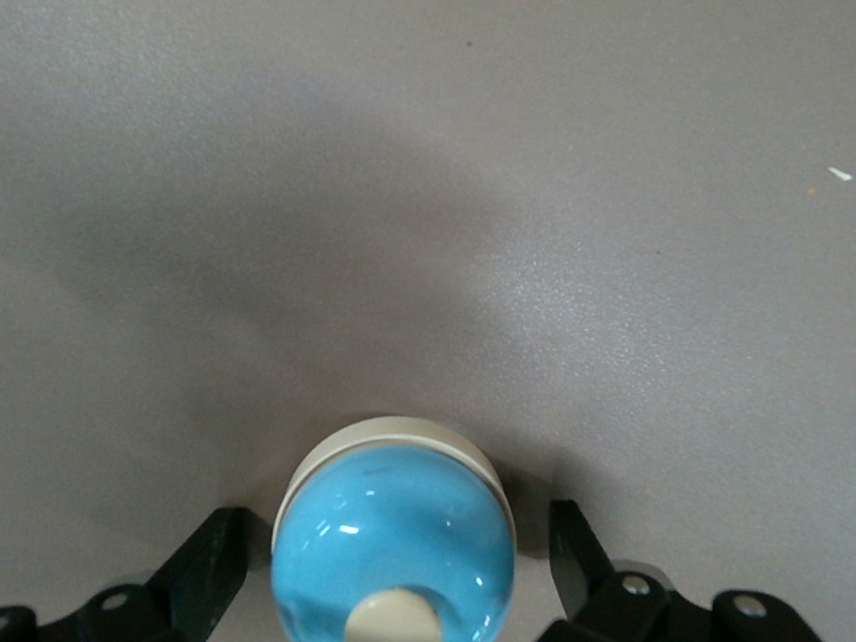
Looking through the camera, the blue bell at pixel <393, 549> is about 10.8 cm away.
